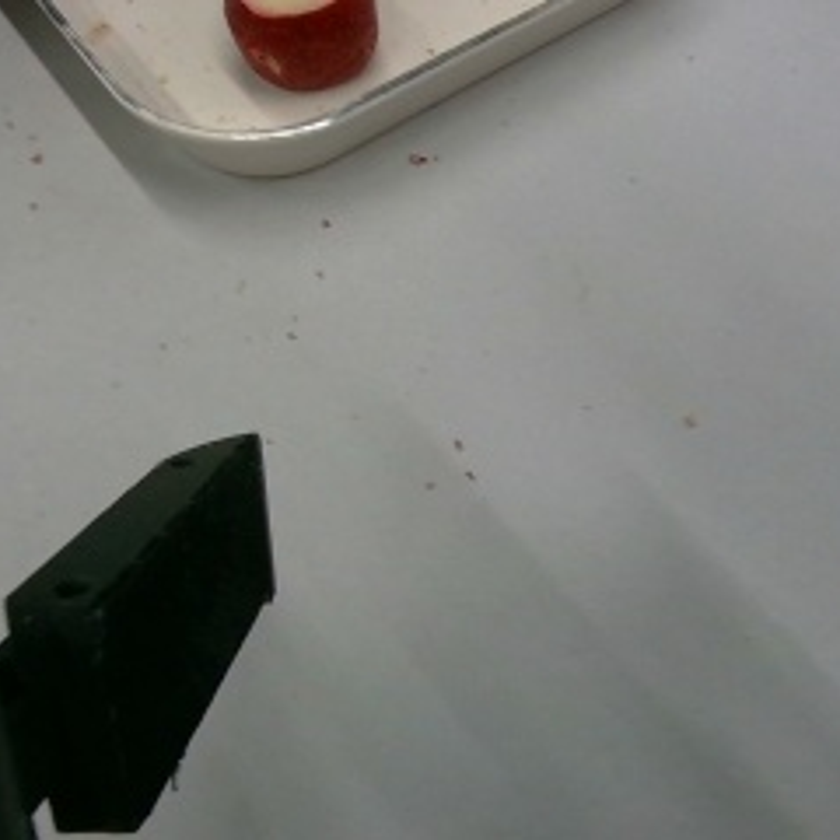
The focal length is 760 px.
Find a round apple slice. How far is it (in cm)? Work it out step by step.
Position in the image: (309, 40)
Edge pixels: (236, 45), (376, 45)
Size in pixels = 376 − 236 = 140 px
Actual size ≈ 2.8 cm
Distance = focal length × actual size ÷ size in pixels = 760 × 2.8 ÷ 140 = 15.2 cm
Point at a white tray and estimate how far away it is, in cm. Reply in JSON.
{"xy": [155, 43], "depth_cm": 16.6}
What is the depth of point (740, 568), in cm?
13.5
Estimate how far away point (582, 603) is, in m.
0.130
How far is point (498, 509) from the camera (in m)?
0.135
